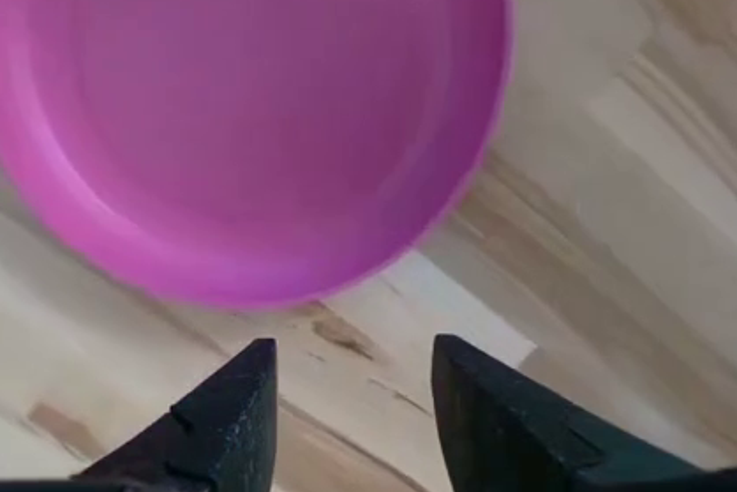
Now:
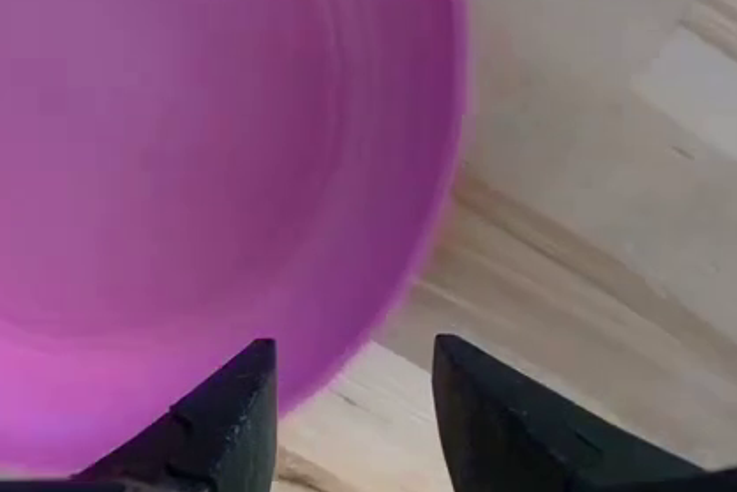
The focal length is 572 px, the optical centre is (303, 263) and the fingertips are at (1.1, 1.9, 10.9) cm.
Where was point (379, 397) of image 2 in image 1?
[414, 289]
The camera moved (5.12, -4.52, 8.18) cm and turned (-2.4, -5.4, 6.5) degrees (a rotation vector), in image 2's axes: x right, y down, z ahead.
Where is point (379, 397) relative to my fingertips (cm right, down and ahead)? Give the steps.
Match in image 1: (414, 289)
Lens distortion: small
Corrected for the turn = (414, 289) rotated by (2.4, 5.4, -6.5) degrees = (472, 249)
Disparity in y = 249 − 397 = -148 px
Pixels from centre = 249 − 263 = -14 px
Depth = (focal length × move down − pixels from centre × move ahead) / disparity = (572 × (-4.52) − (-14) × 8.18) / (-148) = (-2585.44 − (-114.52)) / (-148) = -2470.92 / (-148) = 16.7 cm
Right of the camera = (x − centre x) × depth / focal length = (379 − 303) × 16.7 / 572 = 2.2 cm
Down from the camera = (y − centre y) × depth / focal length = (397 − 263) × 16.7 / 572 = 3.9 cm
Offset = (right, down, depth) − fingertips = (2.2, 3.9, 16.7) − (1.1, 1.9, 10.9) = (1.1, 2.0, 5.8) cm
Between the fingers? no
